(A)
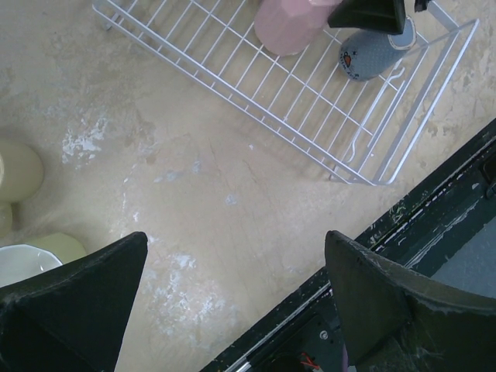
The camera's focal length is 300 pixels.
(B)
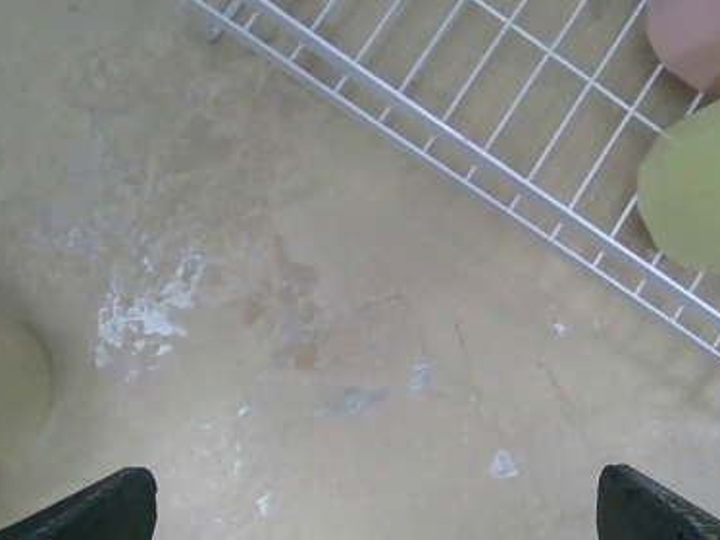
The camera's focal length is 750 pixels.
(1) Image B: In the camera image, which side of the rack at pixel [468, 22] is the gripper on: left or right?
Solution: Left
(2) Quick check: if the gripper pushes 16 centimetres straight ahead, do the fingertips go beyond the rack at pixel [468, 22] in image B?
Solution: No
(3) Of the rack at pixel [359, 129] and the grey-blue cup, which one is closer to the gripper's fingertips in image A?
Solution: The grey-blue cup
